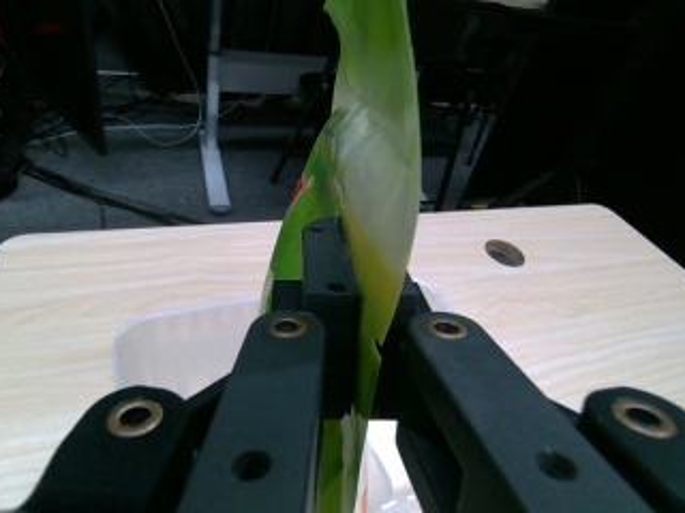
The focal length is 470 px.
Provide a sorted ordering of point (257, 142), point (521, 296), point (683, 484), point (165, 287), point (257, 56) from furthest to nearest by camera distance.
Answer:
point (257, 142), point (257, 56), point (521, 296), point (165, 287), point (683, 484)

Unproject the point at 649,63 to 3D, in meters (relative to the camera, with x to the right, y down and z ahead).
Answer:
(0.751, -0.476, 1.191)

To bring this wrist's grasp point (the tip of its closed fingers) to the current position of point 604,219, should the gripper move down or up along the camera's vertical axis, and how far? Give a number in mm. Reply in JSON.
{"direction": "up", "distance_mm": 56}

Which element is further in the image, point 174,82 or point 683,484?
point 174,82

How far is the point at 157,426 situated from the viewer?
0.06m

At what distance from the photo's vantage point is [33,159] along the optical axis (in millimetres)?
1456

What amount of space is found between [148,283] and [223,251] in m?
0.09

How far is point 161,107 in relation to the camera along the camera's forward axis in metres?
1.86

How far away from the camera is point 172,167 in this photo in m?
1.58

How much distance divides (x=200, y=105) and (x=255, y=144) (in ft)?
0.97

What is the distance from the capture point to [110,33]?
5.693 feet

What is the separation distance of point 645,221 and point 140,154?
5.148ft

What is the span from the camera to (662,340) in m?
0.52

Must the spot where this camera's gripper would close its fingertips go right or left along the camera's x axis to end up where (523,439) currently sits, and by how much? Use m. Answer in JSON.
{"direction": "right", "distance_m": 0.019}

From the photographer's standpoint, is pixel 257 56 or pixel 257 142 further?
pixel 257 142

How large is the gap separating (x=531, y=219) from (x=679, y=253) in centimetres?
76.3

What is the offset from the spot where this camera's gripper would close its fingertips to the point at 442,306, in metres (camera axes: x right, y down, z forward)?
(0.073, 0.036, 0.244)

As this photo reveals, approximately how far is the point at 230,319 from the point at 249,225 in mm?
218

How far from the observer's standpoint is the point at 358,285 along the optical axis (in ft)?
0.29

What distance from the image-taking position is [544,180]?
154.1 centimetres

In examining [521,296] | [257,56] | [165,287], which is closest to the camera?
[165,287]

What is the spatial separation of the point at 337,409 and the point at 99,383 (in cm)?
32.2

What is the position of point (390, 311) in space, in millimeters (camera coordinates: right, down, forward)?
(8, 9, 79)

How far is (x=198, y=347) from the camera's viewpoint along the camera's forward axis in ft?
1.07

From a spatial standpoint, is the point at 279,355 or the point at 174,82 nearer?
the point at 279,355

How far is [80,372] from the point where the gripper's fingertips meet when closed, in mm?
325

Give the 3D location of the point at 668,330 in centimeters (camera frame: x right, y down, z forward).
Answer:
(36.1, 8.2, 54.0)
